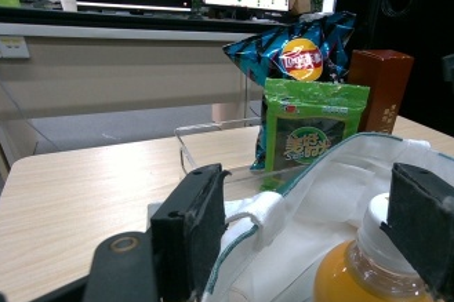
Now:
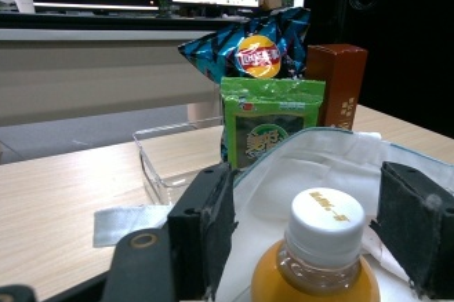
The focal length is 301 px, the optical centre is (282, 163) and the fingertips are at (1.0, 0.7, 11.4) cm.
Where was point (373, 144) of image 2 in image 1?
[421, 152]
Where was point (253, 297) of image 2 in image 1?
[315, 297]
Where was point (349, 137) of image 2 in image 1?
[399, 144]
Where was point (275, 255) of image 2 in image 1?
[343, 256]
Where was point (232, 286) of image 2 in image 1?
[270, 286]
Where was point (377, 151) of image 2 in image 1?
[424, 159]
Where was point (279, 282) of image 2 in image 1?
[346, 283]
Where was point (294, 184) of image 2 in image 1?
[336, 188]
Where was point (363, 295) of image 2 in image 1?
out of view
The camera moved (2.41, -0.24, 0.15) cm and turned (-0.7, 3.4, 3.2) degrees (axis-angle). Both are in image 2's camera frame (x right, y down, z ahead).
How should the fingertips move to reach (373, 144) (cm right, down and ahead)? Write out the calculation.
Match in image 1: (421, 152)
Lens distortion: small
Corrected for the turn = (421, 152) rotated by (0.7, -3.4, -3.2) degrees = (399, 142)
Disparity in x = 399 - 373 = 26 px
Pixels from centre = 399 - 282 = 117 px
Depth = (focal length · move right - pixels from centre · move ahead) / disparity = (301 · 2.41 - 117 · 0.15) / 26 = (725.41 - 17.55) / 26 = 707.86 / 26 = 27.2 cm
Right of the camera = (x - centre x) · depth / focal length = (373 - 282) · 27.2 / 301 = 8.2 cm
Down from the camera = (y - centre y) · depth / focal length = (144 - 163) · 27.2 / 301 = -1.7 cm
Offset = (right, down, depth) - fingertips = (8.2, -1.7, 27.2) - (1.0, 0.7, 11.4) = (7.2, -2.4, 15.8) cm
Is that point where the fingertips would close? no
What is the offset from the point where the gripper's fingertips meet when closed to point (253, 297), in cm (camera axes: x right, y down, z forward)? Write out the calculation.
Match in image 1: (315, 297)
Lens distortion: small
Corrected for the turn = (315, 297) rotated by (0.7, -3.4, -3.2) degrees = (304, 290)
Disparity in x = 304 - 253 = 51 px
Pixels from centre = 304 - 282 = 22 px
Depth = (focal length · move right - pixels from centre · move ahead) / disparity = (301 · 2.41 - 22 · 0.15) / 51 = (725.41 - 3.3) / 51 = 722.11 / 51 = 14.2 cm
Right of the camera = (x - centre x) · depth / focal length = (253 - 282) · 14.2 / 301 = -1.4 cm
Down from the camera = (y - centre y) · depth / focal length = (297 - 163) · 14.2 / 301 = 6.3 cm
Offset = (right, down, depth) - fingertips = (-1.4, 6.3, 14.2) - (1.0, 0.7, 11.4) = (-2.4, 5.6, 2.8) cm
Is that point where the fingertips would close? no
